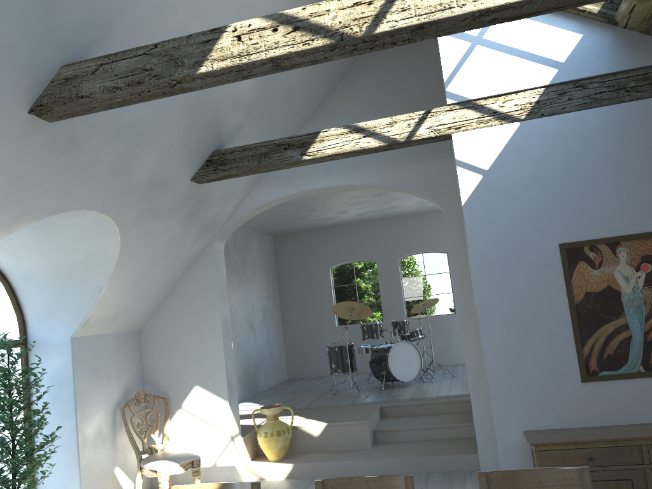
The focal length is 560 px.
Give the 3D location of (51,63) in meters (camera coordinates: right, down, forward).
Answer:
(-1.53, -1.00, 3.14)

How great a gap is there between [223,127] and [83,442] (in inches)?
128

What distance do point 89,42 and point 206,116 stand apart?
148 cm

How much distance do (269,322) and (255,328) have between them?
0.73 meters

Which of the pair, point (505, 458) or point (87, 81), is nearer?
point (87, 81)

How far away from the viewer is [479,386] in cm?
559

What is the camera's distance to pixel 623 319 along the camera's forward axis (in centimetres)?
418

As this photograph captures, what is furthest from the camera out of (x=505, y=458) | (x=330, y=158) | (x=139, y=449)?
(x=139, y=449)

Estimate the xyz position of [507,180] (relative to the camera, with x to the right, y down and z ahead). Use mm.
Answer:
(1432, -506, 4464)

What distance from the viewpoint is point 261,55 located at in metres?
2.91

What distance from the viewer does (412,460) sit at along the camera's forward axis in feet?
19.5

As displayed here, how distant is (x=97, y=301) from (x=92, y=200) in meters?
1.45

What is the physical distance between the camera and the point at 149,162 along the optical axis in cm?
448

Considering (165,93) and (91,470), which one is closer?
(165,93)

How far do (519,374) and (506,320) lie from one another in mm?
413

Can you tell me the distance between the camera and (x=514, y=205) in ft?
14.5

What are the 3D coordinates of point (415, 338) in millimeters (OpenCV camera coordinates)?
(1456, 1529, 9191)

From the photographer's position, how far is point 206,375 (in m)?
6.29

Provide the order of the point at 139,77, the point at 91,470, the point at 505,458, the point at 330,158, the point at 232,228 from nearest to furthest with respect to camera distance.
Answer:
the point at 139,77
the point at 505,458
the point at 330,158
the point at 91,470
the point at 232,228

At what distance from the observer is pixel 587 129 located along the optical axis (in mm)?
4350

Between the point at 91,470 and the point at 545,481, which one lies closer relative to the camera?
the point at 545,481

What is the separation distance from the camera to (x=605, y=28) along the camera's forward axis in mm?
4385

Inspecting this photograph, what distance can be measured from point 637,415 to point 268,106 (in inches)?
157
